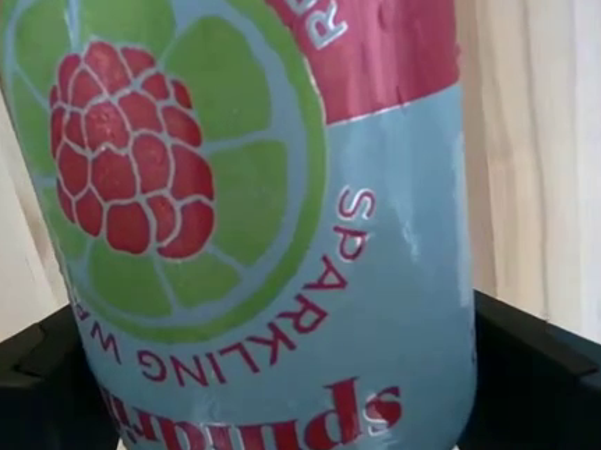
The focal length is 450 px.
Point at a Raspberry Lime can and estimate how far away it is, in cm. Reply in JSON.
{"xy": [232, 91], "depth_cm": 5.0}
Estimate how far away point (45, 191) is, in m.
0.06
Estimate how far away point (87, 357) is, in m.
0.07
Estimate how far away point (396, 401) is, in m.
0.06
